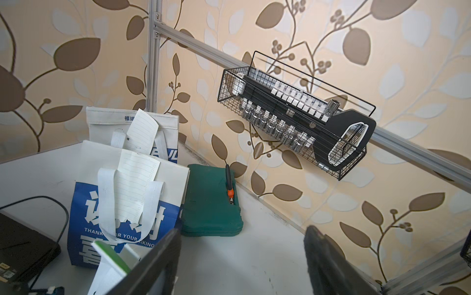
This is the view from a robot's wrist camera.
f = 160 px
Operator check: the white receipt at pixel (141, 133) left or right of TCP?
left
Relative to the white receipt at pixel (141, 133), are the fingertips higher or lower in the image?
lower
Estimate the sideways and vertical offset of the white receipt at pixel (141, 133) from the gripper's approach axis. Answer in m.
left 0.249 m, down 0.074 m
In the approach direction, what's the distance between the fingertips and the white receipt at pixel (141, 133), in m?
0.316 m
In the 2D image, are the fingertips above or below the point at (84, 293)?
above
